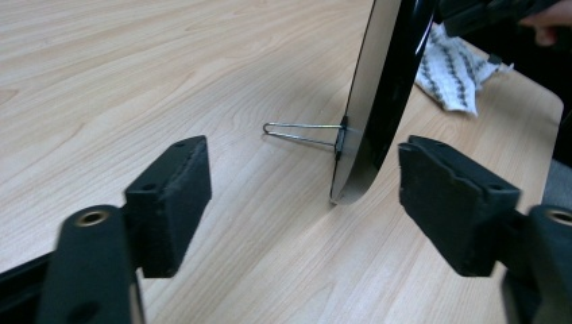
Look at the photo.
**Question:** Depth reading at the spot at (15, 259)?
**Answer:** 176 millimetres or so.

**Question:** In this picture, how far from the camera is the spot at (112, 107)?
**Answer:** It's roughly 255 millimetres from the lens.

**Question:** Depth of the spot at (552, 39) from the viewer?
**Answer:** 322 millimetres from the camera.

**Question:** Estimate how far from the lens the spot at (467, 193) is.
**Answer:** 73 millimetres or so.

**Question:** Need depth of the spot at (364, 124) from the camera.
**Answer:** That's 141 millimetres.

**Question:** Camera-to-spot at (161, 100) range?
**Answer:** About 271 millimetres.

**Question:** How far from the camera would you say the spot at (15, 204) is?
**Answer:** Looks like 194 millimetres.

